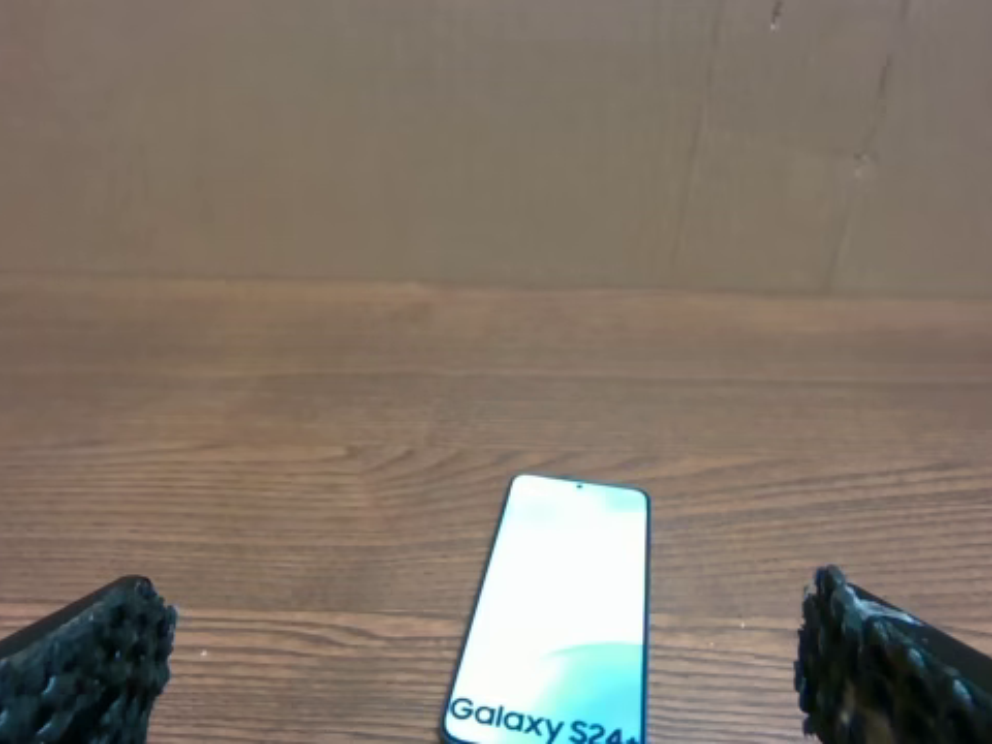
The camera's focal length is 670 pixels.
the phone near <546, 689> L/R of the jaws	right
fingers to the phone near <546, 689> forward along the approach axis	4.2 in
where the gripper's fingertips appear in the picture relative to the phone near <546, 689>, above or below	above
